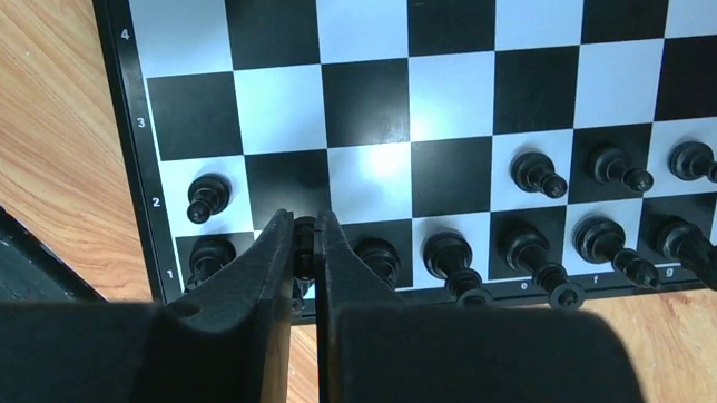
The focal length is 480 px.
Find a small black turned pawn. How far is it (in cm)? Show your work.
Location: (207, 194)
Opposite edges: (188, 199), (228, 199)
Size in pixels = 228 − 188 = 40 px
True size ≈ 1.5 cm
Distance = focal length × true size / size in pixels = 480 × 1.5 / 40 = 18.0 cm
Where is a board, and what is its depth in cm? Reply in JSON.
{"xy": [361, 43], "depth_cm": 17.0}
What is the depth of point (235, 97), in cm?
17.4
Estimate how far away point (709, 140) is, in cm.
18.6
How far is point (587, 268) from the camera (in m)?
0.200
